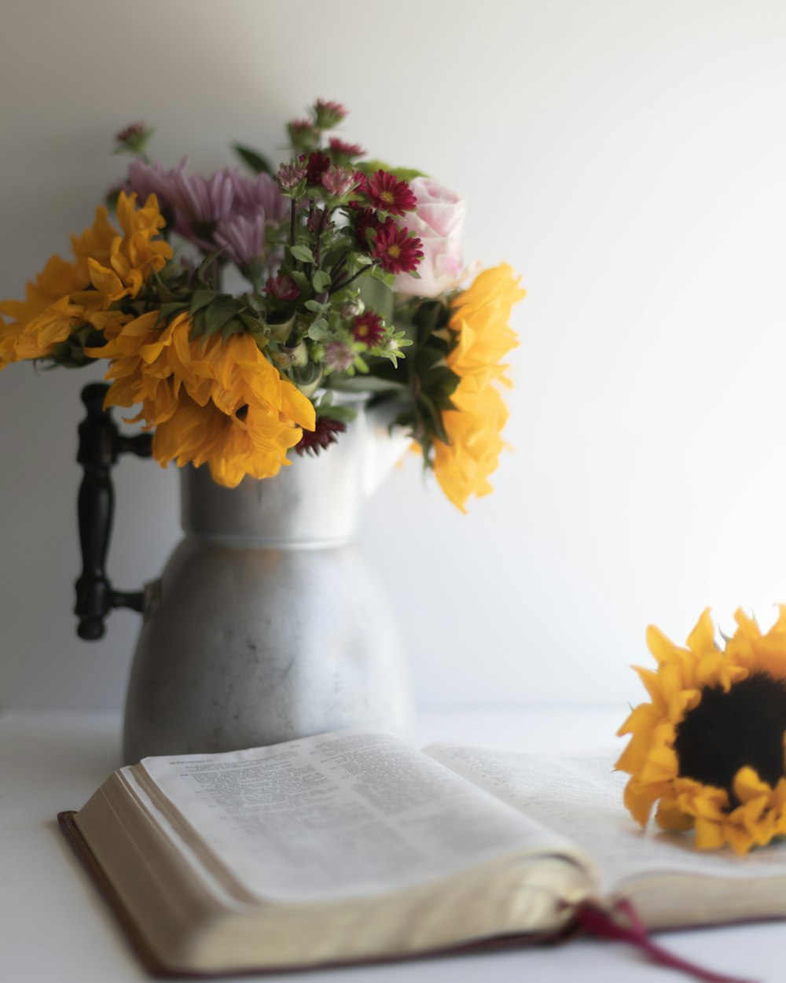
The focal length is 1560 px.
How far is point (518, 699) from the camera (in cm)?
96.8
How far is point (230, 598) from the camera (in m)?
0.764
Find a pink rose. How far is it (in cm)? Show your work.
Position in the image: (435, 239)
Edge pixels: (431, 296), (435, 181)
Size in pixels = sqrt((435 - 431)^2 + (296 - 181)^2) = 115 px
Actual size: about 5.5 cm
Depth = focal length * actual size / size in pixels = 1560 * 5.5 / 115 = 74.6 cm
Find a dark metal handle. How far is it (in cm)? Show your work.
Position in the image: (99, 512)
Edge pixels: (97, 638), (103, 384)
Size in pixels = sqrt((103 - 97)^2 + (638 - 384)^2) = 254 px
Actual size: about 13.2 cm
Depth = focal length * actual size / size in pixels = 1560 * 13.2 / 254 = 81.1 cm
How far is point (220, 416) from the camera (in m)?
0.705
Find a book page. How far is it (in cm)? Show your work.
Position in the image: (342, 817)
Edge pixels: (165, 797), (574, 849)
Size in pixels = sqrt((574 - 165)^2 + (849 - 797)^2) = 412 px
Actual size: about 17.3 cm
Depth = focal length * actual size / size in pixels = 1560 * 17.3 / 412 = 65.5 cm
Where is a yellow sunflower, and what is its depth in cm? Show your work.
Position in the image: (478, 385)
Edge pixels: (460, 507), (495, 267)
Size in pixels = sqrt((495 - 460)^2 + (507 - 267)^2) = 243 px
Actual size: about 11.8 cm
Depth = focal length * actual size / size in pixels = 1560 * 11.8 / 243 = 75.8 cm
